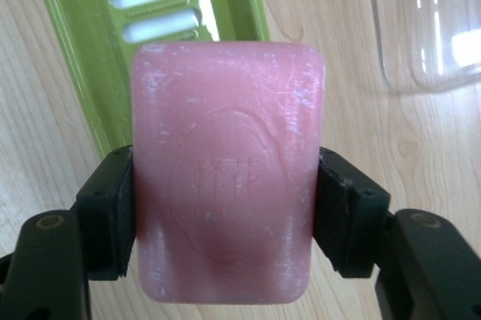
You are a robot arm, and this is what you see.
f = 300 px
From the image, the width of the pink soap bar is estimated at 50 mm.
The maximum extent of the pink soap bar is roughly 72 mm.
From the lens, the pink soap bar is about 73 mm away.
